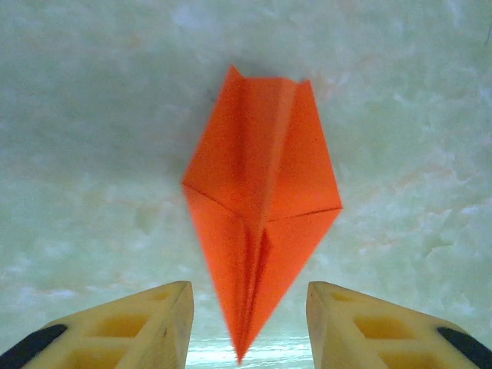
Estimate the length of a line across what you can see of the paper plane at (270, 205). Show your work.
Real span ≈ 11.2 cm
Edges: (195, 225), (337, 188)
Apparent span = √((337 - 195)² + (225 - 188)²) = 147 px
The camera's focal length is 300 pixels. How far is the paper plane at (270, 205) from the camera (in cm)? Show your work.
Depth = focal length × real span / apparent span = 300 × 11.2 / 147 = 22.9 cm
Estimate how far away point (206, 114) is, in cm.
22.8
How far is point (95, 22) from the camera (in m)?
0.223
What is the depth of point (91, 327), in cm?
6.6
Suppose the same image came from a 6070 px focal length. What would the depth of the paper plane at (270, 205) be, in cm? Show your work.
Depth = focal length × real span / apparent span = 6070 × 11.2 / 147 = 462.5 cm
